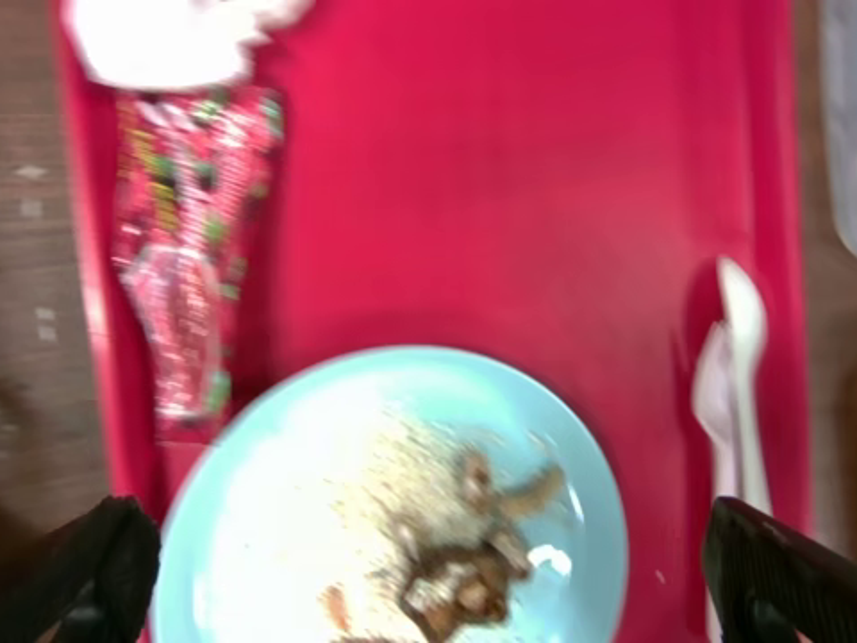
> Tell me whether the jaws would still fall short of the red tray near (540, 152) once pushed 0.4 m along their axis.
Nope
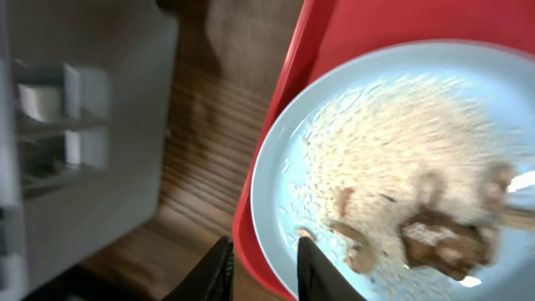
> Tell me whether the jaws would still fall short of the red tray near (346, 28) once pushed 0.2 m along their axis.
Nope
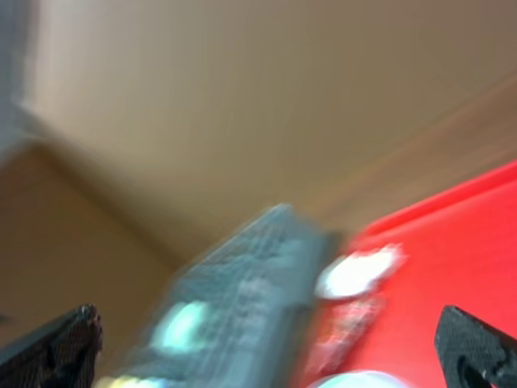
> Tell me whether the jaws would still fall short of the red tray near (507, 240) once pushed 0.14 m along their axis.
Yep
